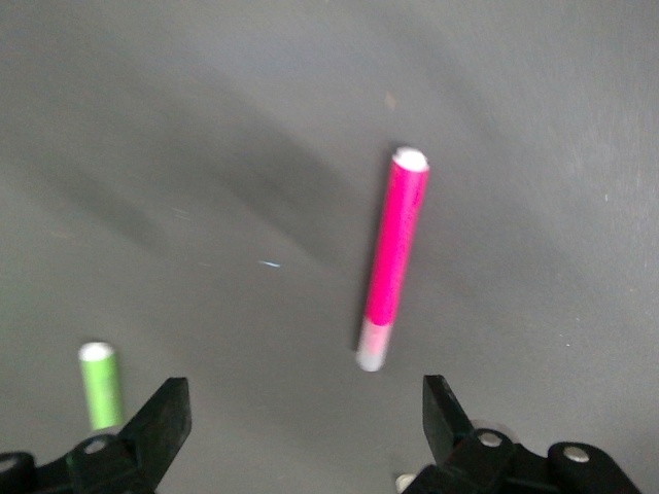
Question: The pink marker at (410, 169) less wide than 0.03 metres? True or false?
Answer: True

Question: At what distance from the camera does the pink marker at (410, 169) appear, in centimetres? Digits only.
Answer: 18.7

